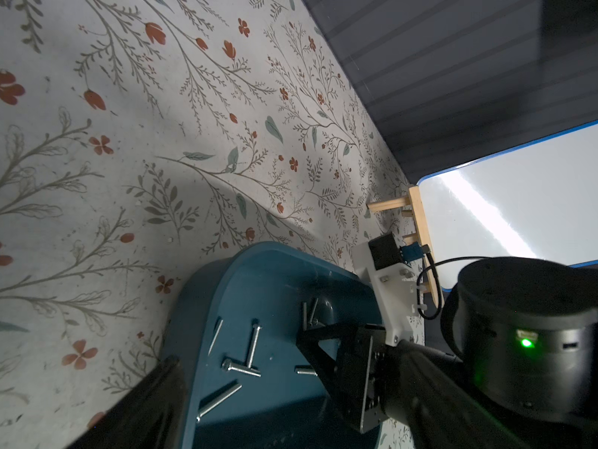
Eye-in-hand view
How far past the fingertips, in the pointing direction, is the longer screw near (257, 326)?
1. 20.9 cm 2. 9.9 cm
2
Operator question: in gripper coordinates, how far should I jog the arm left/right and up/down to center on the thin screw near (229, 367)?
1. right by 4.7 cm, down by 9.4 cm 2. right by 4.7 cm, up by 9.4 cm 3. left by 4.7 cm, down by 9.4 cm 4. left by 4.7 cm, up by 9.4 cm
3
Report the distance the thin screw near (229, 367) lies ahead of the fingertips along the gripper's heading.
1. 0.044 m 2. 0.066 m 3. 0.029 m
2
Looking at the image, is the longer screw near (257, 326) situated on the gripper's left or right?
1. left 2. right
1
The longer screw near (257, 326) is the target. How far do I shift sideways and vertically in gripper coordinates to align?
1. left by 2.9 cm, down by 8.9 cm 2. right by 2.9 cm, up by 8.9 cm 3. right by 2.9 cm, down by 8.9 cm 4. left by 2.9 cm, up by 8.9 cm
1
